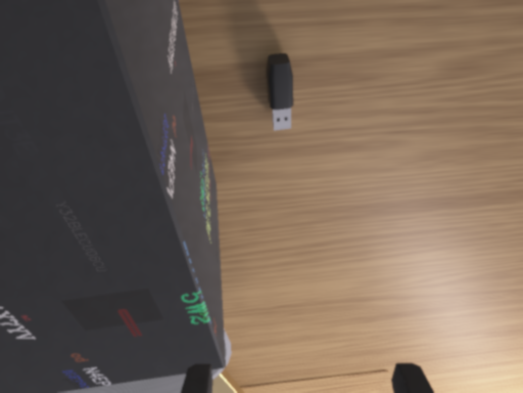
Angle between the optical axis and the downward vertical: 45 degrees
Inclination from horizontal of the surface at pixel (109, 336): 0 degrees
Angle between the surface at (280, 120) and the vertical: 90 degrees
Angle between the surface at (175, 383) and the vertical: 21 degrees
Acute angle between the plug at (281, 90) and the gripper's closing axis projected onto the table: 86 degrees
